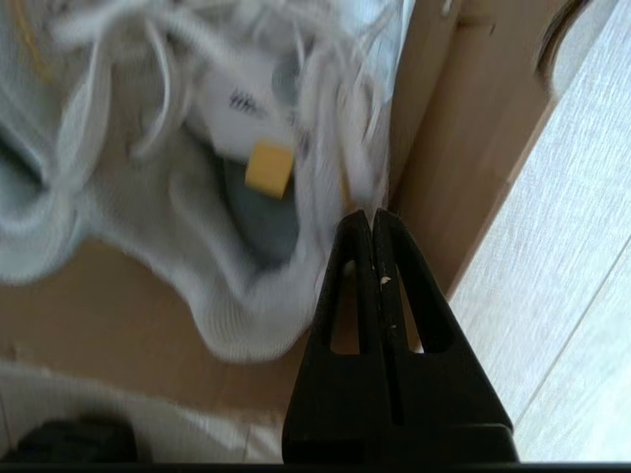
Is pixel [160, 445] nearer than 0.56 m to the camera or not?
Yes
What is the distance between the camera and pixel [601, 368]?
~0.312 m
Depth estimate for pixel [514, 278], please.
~0.279 m
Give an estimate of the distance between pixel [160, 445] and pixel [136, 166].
~0.280 m
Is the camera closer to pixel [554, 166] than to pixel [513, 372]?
Yes
